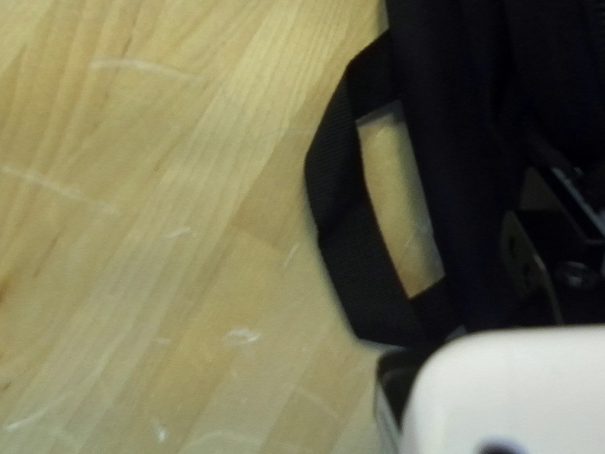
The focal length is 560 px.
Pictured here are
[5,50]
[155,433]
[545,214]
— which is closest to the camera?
[545,214]

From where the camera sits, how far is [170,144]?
0.656 feet

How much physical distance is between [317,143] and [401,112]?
0.041 metres

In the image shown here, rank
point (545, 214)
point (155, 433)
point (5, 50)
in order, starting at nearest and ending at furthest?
point (545, 214) < point (5, 50) < point (155, 433)

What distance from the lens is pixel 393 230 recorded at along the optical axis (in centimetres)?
23.2

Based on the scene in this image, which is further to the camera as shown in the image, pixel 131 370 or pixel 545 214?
pixel 131 370

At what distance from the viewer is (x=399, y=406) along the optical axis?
3.56 inches

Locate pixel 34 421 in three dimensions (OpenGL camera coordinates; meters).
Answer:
(-0.088, -0.064, -0.195)

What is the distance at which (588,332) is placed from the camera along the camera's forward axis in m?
0.090

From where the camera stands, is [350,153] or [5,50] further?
[350,153]

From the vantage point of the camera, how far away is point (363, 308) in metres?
0.224

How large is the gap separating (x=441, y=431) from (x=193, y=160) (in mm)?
149

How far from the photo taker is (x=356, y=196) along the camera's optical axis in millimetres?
217

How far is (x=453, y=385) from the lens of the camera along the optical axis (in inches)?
3.22

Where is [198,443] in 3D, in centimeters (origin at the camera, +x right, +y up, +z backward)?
(-3.8, -8.0, -21.4)

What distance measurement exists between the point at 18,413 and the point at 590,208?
0.615ft

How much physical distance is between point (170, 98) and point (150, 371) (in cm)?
9.7

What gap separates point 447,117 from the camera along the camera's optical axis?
0.668ft

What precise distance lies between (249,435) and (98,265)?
8.6 cm

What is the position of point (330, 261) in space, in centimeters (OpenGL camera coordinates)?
(1.1, -1.3, -21.9)

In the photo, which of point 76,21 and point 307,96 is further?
point 307,96

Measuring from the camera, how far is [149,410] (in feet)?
0.680

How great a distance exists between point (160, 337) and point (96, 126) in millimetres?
77
